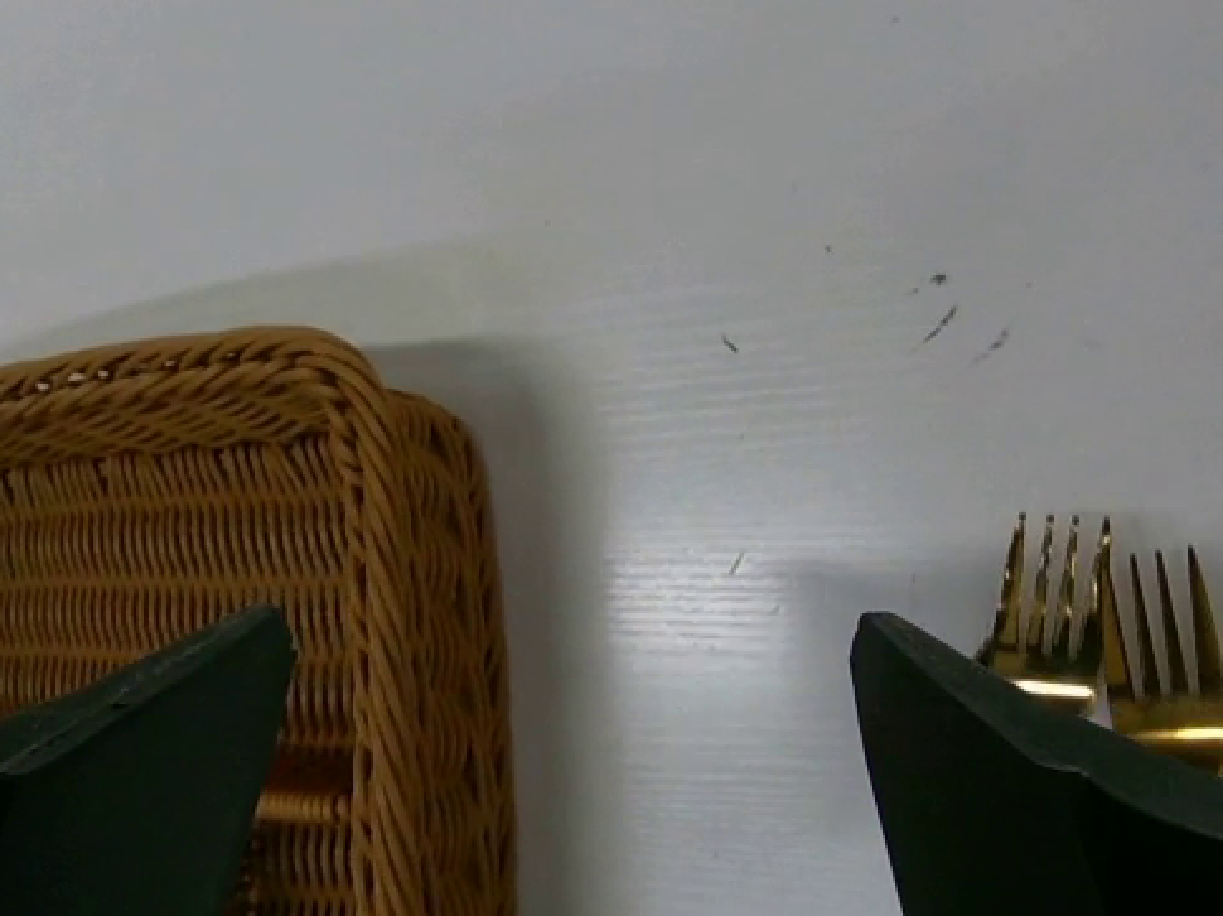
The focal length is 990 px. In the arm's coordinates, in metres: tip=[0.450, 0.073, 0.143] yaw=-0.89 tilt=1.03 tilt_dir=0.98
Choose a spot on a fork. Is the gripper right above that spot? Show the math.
Fork: at (1178, 720)
Where the gripper would land: (799, 616)
Gap right in the image ≈ 0.086 m
Gap up in the image ≈ -0.024 m
Image right, in the arm's axes = (cos(yaw), sin(yaw)) = (cos(-0.89), sin(-0.89)) = (0.629, -0.777)
Image up, in the arm's axes = (-sin(yaw), cos(yaw)) = (0.777, 0.629)
Move = gap right × image right + gap up × image up = 0.086 × (0.629, -0.777) + (-0.024) × (0.777, 0.629) = (0.035, -0.082) m
New position = tip + move = (0.450, 0.073) + (0.035, -0.082) = (0.485, -0.009) m
Distance to move = √(0.035² + (-0.082)²) = 0.089 m
Lined up (within 0.02 m)? 0.089 ≥ 0.02, so no
